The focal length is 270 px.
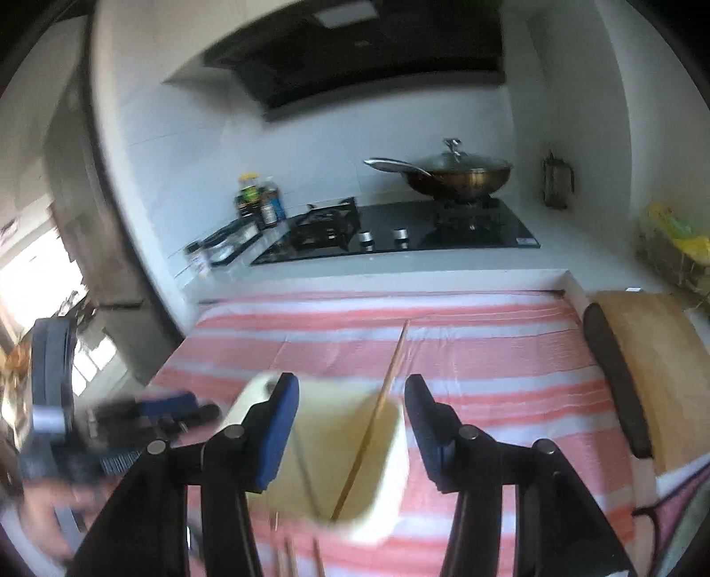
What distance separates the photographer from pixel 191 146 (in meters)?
0.729

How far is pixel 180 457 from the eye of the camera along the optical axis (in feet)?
0.210

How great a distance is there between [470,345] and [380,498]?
306 mm

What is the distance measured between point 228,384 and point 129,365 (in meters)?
1.611

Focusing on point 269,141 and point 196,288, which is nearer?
point 196,288

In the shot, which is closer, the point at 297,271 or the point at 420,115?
the point at 297,271

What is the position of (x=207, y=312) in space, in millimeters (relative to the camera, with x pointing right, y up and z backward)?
(-385, -15, -665)

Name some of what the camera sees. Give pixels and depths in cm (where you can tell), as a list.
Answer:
- wooden cutting board (652, 369)
- striped cloth (444, 355): 39.7 cm
- holder (345, 448): 23.1 cm
- wok (457, 175): 54.7 cm
- chopstick (382, 400): 22.4 cm
- black hob (400, 231): 62.4 cm

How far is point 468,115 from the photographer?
0.726m

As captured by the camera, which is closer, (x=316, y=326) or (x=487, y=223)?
(x=316, y=326)

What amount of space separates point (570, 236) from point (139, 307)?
1.411 meters

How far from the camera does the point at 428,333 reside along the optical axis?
1.458 feet

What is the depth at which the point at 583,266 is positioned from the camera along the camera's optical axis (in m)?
0.402

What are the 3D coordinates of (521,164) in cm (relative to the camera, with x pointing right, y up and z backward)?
(63.1, 52.2, -75.9)

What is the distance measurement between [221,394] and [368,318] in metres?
0.307

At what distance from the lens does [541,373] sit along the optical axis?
313 mm

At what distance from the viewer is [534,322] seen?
39.5 cm

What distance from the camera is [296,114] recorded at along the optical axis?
0.874 metres
